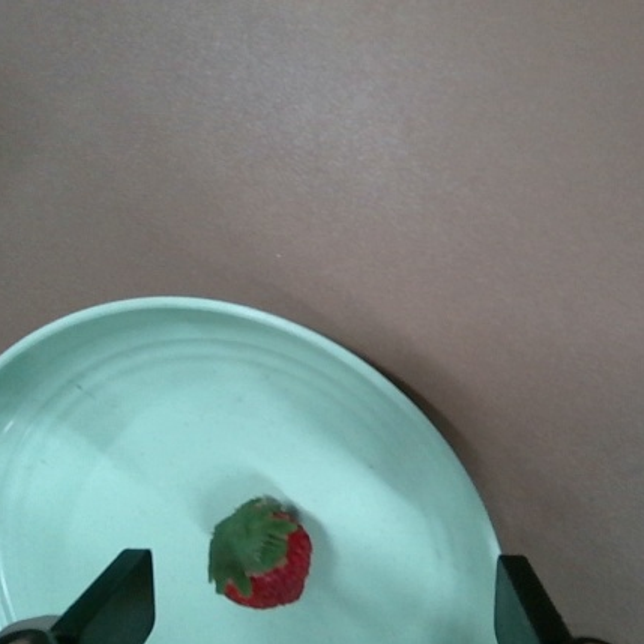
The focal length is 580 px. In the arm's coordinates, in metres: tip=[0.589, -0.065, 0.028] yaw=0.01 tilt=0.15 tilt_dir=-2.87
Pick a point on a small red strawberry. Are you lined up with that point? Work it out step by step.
Small red strawberry: pixel (258, 566)
Going straight down, the gripper lands at: (344, 541)
Error right in the image: about -0.021 m
Error up in the image: about 0.002 m
Image right, in the arm's axes = (cos(yaw), sin(yaw)) = (cos(0.01), sin(0.01)) = (1.000, 0.010)
Image up, in the arm's axes = (-sin(yaw), cos(yaw)) = (-0.010, 1.000)
Move = error right * image right + error up * image up = -0.021 * (1.000, 0.010) + 0.002 * (-0.010, 1.000) = (-0.021, 0.002) m
Goal = tip + move = (0.589, -0.065) + (-0.021, 0.002) = (0.568, -0.063) m
Distance to move = sqrt((-0.021)^2 + 0.002^2) = 0.021 m
Lined up (within 0.02 m)? 0.021 >= 0.02, so no
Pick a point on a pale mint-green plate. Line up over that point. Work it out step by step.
Pale mint-green plate: pixel (135, 419)
Going straight down, the gripper lands at: (344, 541)
Error right in the image: about -0.072 m
Error up in the image: about 0.041 m
Image right, in the arm's axes = (cos(yaw), sin(yaw)) = (cos(0.01), sin(0.01)) = (1.000, 0.010)
Image up, in the arm's axes = (-sin(yaw), cos(yaw)) = (-0.010, 1.000)
Move = error right * image right + error up * image up = -0.072 * (1.000, 0.010) + 0.041 * (-0.010, 1.000) = (-0.072, 0.040) m
Goal = tip + move = (0.589, -0.065) + (-0.072, 0.040) = (0.517, -0.025) m
Distance to move = sqrt((-0.072)^2 + 0.040^2) = 0.082 m
Lined up before moving (within 0.02 m)? 0.082 >= 0.02, so no
